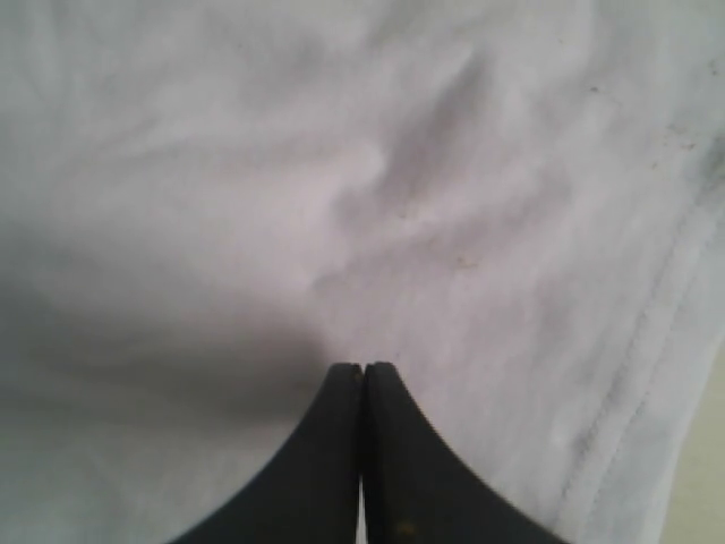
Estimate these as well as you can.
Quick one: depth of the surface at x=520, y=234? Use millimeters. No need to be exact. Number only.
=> 146
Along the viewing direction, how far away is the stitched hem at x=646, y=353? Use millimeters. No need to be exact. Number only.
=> 148
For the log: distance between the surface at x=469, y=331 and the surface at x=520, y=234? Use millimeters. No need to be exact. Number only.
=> 29
